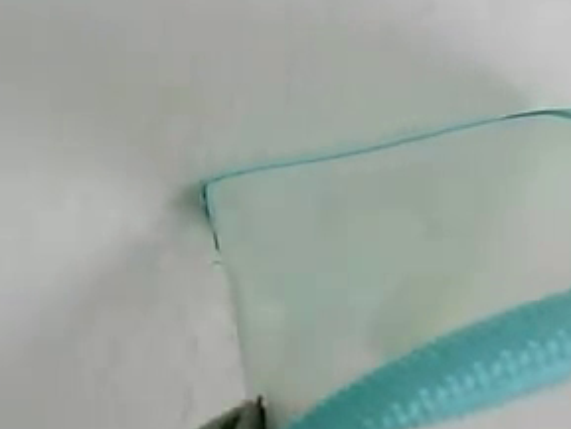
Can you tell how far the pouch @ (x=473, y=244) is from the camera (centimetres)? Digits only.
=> 26
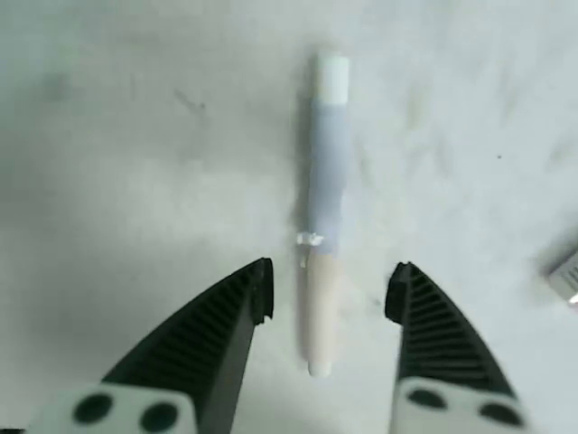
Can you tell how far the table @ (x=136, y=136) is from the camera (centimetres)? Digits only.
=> 15
